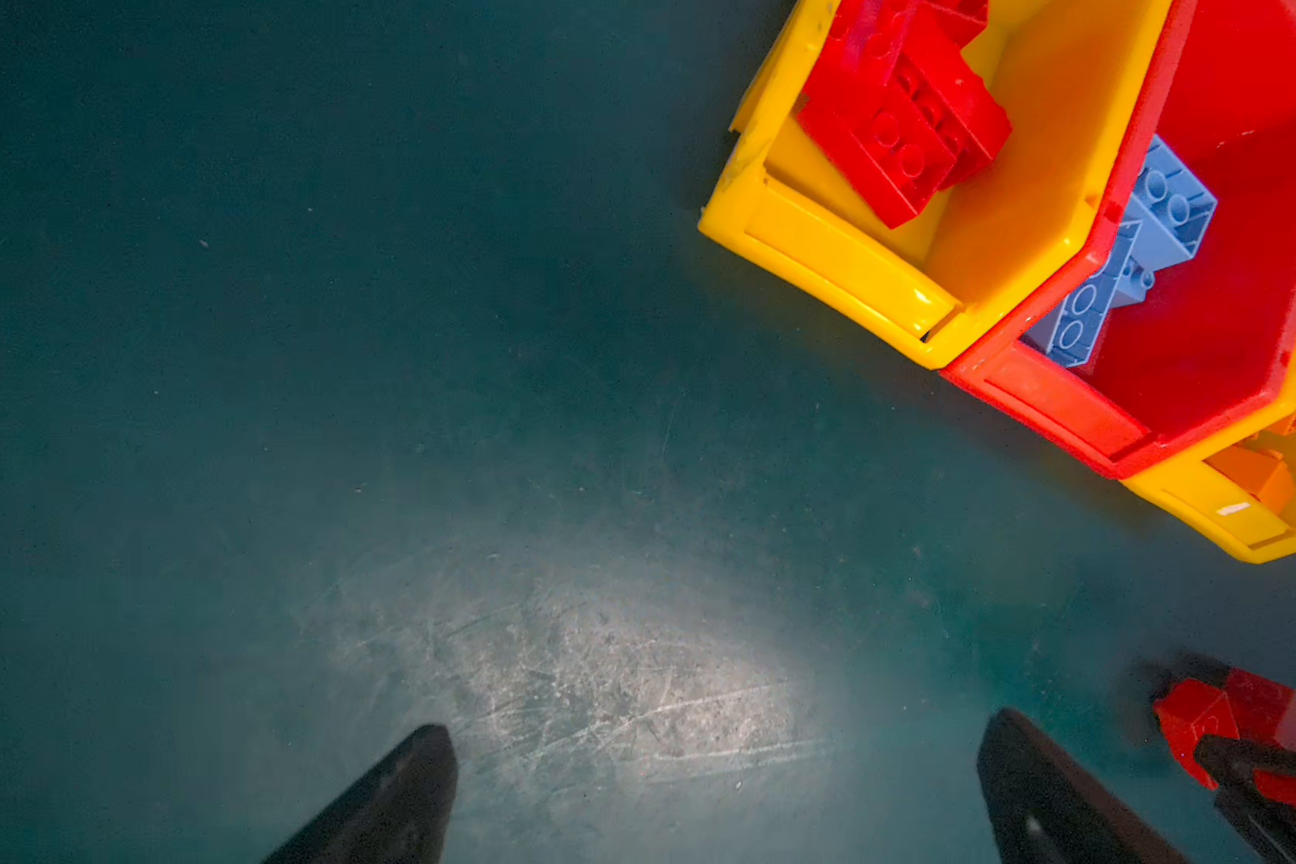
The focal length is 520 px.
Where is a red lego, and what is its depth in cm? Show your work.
Position in the image: (1196, 714)
Opposite edges: (1170, 748), (1235, 718)
Size in the image = √((1235 - 1170)² + (748 - 718)²) = 72 px
Physical size ≈ 4.1 cm
Depth = focal length × physical size / size in the image = 520 × 4.1 / 72 = 29.6 cm
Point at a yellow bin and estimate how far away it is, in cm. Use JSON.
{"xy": [928, 280], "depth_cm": 20.3}
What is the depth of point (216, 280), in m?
0.18
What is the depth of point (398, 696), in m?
0.20
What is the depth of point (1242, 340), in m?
0.23
